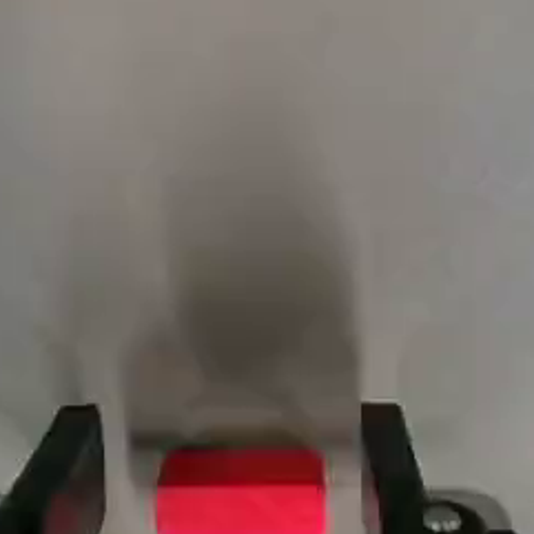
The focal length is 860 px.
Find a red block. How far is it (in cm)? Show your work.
Location: (220, 493)
Endpoints: (156, 495), (324, 495)
Apparent size = 324 - 156 = 168 px
Physical size ≈ 3.0 cm
Distance from the camera = focal length × physical size / apparent size = 860 × 3.0 / 168 = 15.4 cm
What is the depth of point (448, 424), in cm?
16.3
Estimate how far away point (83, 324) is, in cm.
16.1
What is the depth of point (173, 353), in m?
0.162
